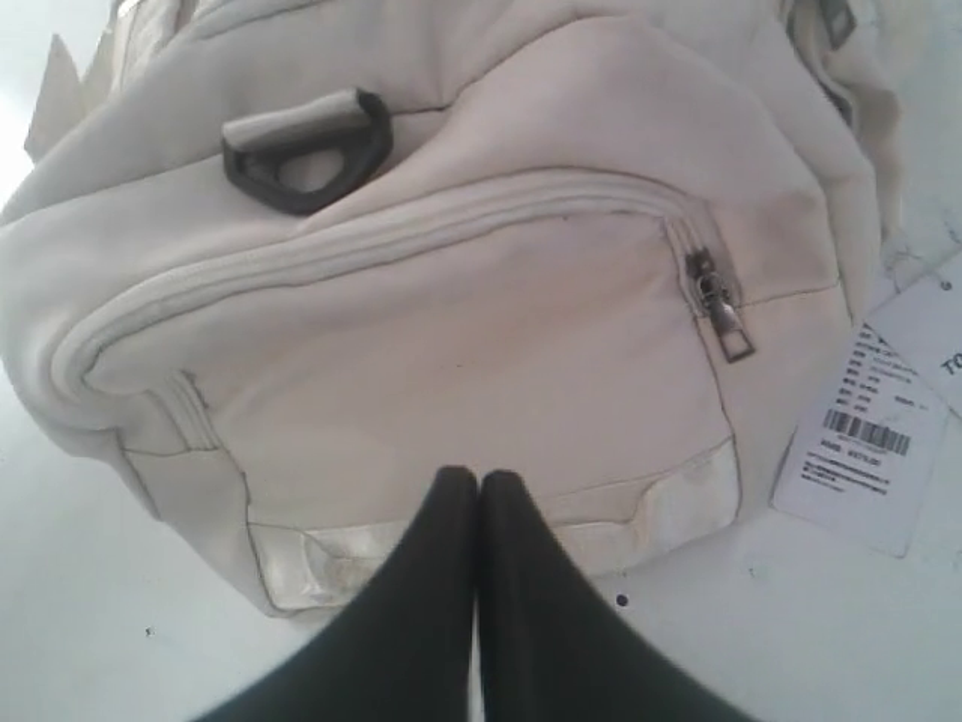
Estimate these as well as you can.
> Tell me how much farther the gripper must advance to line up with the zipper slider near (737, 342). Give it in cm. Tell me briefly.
Estimated 11.8 cm.
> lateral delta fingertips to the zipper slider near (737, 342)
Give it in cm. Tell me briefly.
8.4 cm to the right.
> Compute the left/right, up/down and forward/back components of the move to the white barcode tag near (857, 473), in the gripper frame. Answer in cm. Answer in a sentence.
You'd move 14.9 cm to the right, 8.2 cm down and 14.9 cm forward.
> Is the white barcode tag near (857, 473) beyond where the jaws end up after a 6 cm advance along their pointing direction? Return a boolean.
true
